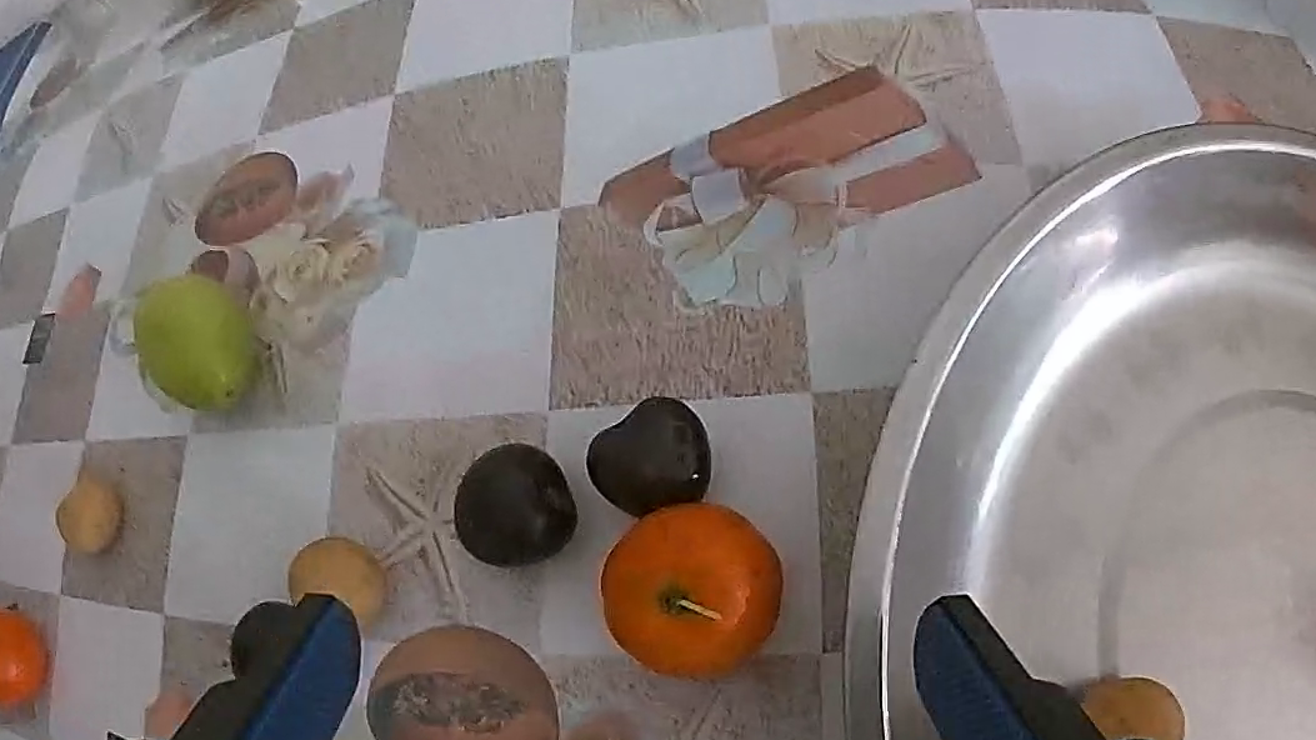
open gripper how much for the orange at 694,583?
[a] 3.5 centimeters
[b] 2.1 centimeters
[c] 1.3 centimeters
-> a
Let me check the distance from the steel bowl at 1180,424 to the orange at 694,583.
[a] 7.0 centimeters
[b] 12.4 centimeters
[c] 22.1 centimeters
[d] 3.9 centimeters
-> b
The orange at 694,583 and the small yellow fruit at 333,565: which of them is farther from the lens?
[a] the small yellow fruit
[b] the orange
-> a
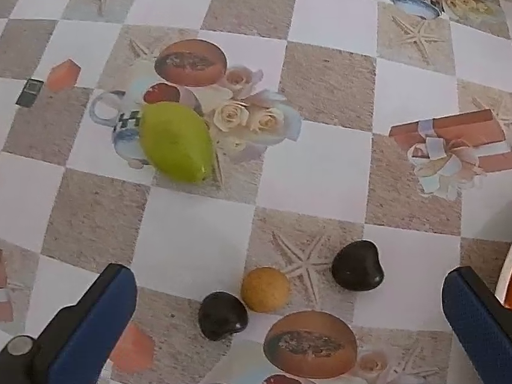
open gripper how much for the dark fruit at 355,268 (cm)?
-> 2.6 centimeters
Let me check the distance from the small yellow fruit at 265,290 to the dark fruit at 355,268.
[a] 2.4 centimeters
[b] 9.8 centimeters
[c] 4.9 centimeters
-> c
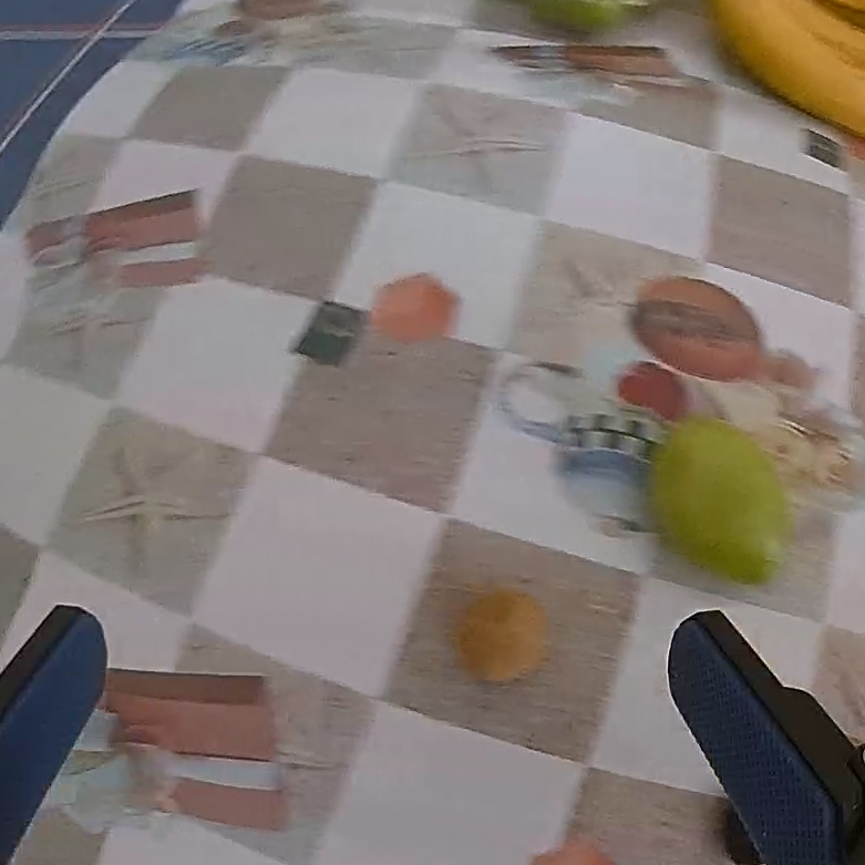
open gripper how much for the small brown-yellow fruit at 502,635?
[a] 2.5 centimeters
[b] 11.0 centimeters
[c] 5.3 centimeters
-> a
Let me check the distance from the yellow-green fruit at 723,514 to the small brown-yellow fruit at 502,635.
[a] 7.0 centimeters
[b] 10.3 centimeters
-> a
